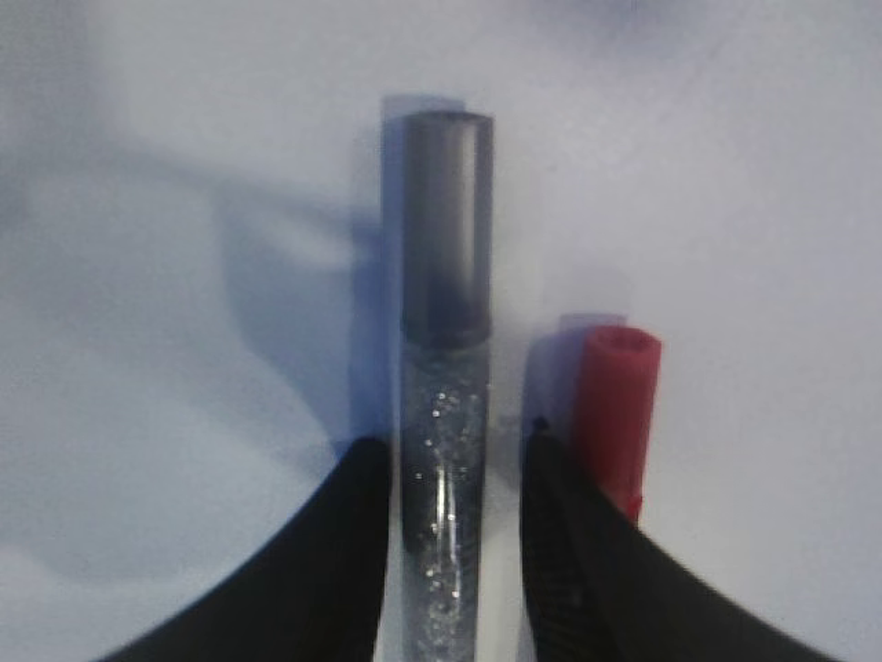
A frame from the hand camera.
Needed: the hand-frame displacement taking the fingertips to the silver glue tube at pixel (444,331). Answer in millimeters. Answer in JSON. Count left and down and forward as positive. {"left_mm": 2, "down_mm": -35, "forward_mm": -12}
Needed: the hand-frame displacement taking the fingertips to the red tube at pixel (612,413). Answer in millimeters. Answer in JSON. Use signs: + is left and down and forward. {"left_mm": -25, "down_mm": -18, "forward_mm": -5}
